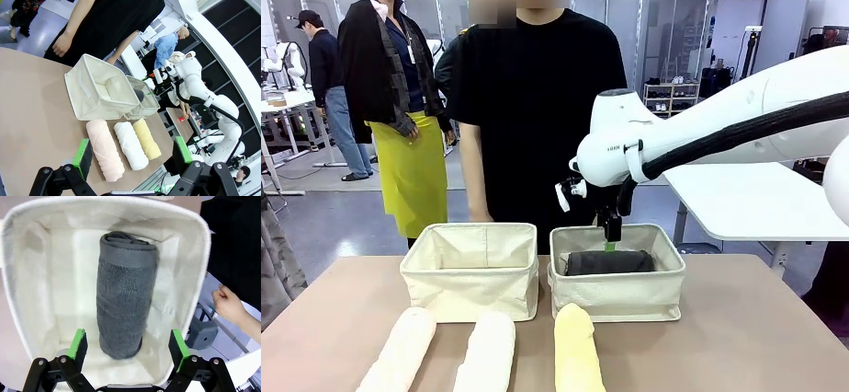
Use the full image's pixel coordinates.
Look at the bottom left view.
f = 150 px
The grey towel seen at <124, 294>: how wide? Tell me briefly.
82 millimeters
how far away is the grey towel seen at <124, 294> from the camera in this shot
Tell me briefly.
Roughly 191 millimeters from the viewpoint.
